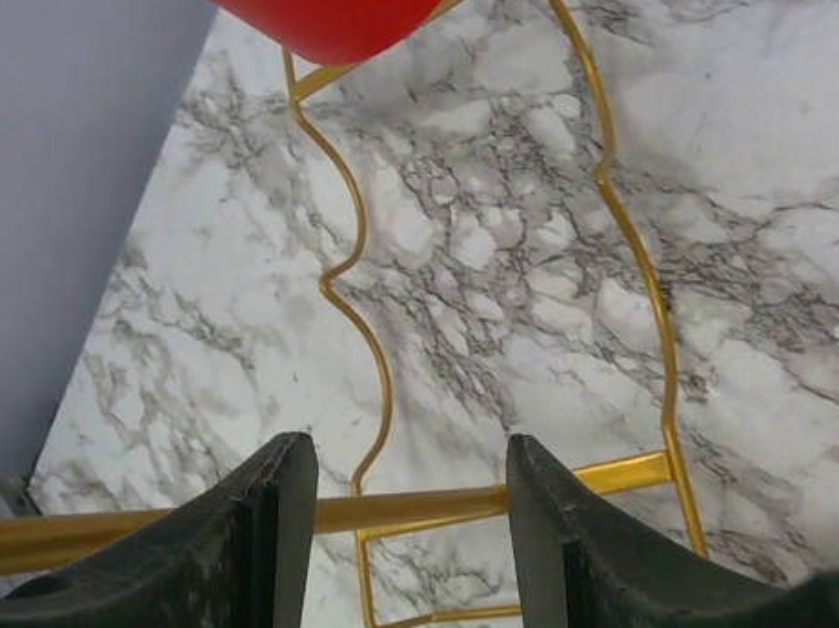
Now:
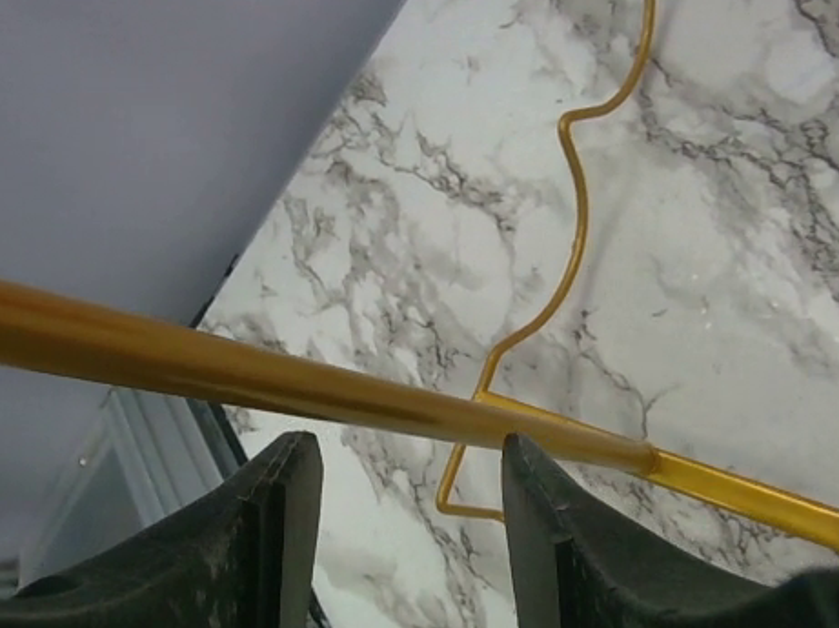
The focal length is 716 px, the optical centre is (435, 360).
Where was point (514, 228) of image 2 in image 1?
[253, 366]
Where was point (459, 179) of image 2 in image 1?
[210, 329]
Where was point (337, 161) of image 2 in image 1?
[119, 320]
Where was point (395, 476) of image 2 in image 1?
hidden
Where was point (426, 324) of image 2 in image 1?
[206, 452]
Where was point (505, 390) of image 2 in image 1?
hidden
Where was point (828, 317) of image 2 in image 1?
[455, 410]
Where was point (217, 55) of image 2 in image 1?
out of view
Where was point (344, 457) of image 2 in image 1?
hidden
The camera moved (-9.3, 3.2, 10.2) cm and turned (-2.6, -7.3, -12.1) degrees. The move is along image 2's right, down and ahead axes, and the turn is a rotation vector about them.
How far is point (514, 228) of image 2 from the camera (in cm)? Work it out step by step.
Match in image 1: (253, 366)
Lens distortion: small
Without the rotation = (253, 366) rotated by (2.6, 7.3, 12.1) degrees = (353, 306)
Parallax in x = 353 − 514 = -161 px
Pixels from centre = 353 − 435 = -82 px
Depth = (focal length × move right − pixels from centre × move ahead) / parallax = (716 × (-9.3) − (-82) × 10.2) / (-161) = (-6658.8 − (-836.4)) / (-161) = -5822.4 / (-161) = 36.2 cm
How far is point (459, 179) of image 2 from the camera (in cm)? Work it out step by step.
Match in image 1: (210, 329)
Lens distortion: small
Without the rotation = (210, 329) rotated by (2.6, 7.3, 12.1) degrees = (320, 262)
Parallax in x = 320 − 459 = -139 px
Pixels from centre = 320 − 435 = -115 px
Depth = (focal length × move right − pixels from centre × move ahead) / parallax = (716 × (-9.3) − (-115) × 10.2) / (-139) = (-6658.8 − (-1173)) / (-139) = -5485.8 / (-139) = 39.5 cm
